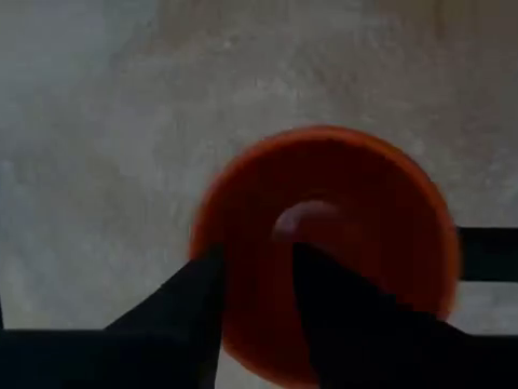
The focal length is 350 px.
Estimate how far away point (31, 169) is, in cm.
26.8
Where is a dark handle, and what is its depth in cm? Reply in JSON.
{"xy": [507, 254], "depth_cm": 20.0}
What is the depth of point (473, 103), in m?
0.208
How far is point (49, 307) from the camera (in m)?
0.262
